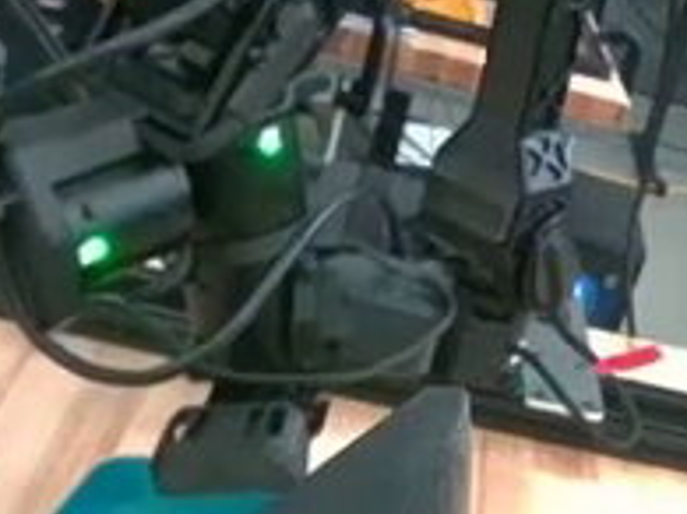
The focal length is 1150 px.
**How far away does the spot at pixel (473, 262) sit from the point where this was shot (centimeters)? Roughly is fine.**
about 65 centimeters

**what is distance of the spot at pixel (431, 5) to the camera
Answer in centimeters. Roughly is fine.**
about 179 centimeters

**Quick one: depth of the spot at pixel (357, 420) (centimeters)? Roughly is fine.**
about 68 centimeters

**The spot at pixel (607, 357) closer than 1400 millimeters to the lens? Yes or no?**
yes

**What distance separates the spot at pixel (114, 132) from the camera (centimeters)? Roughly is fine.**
about 43 centimeters

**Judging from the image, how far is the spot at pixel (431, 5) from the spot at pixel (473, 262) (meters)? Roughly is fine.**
about 1.21 meters

